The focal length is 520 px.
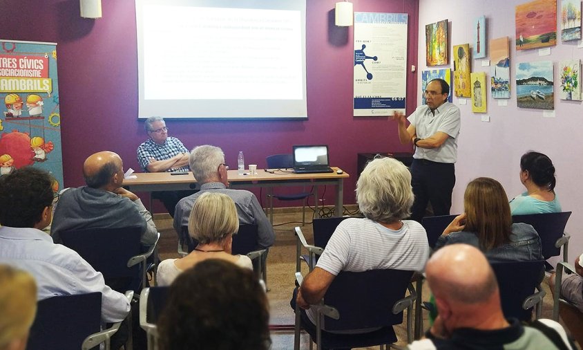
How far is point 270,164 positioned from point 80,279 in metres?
3.61

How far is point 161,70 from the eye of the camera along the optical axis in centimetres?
579

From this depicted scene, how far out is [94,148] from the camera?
5.85m

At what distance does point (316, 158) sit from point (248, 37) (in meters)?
1.86

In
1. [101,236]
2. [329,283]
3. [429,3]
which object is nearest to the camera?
[329,283]

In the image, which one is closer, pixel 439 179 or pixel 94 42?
pixel 439 179

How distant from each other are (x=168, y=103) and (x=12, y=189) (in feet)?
12.9

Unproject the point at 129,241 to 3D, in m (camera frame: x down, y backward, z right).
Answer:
(0.34, -2.69, -0.84)

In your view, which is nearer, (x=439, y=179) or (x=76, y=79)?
(x=439, y=179)

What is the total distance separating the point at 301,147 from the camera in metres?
4.97

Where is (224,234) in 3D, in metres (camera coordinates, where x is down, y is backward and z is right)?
(0.25, -2.16, -0.28)

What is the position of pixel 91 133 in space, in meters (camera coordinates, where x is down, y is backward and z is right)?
(-0.47, -5.81, -2.25)

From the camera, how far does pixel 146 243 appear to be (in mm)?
2963

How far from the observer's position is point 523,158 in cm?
298

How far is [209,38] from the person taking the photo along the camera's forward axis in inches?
231

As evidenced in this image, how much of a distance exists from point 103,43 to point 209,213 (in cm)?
426

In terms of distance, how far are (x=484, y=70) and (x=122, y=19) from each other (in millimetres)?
3846

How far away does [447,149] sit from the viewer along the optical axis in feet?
14.5

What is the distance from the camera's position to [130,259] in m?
2.73

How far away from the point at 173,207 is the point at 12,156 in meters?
1.75

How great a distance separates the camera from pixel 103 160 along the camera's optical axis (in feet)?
9.36

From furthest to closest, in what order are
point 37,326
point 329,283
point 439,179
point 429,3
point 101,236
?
point 429,3
point 439,179
point 101,236
point 329,283
point 37,326

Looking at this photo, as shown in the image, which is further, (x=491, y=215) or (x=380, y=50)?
(x=380, y=50)
